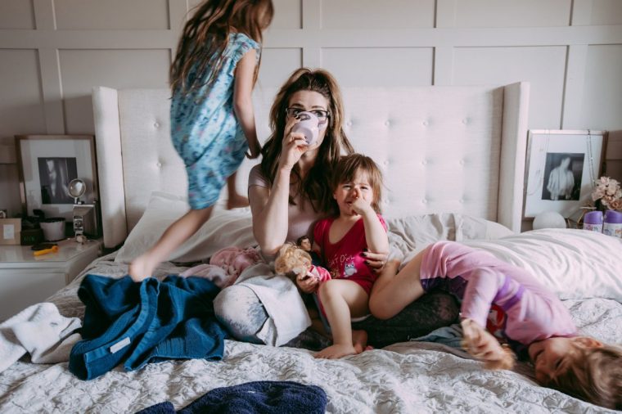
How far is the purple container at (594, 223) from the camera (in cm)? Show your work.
Opposite edges: (595, 210), (595, 231)
Real span ≈ 10.0 cm
Apparent span = 231 - 210 = 21 px
Focal length ≈ 400 px
Depth = focal length · real span / apparent span = 400 · 10.0 / 21 = 190.5 cm
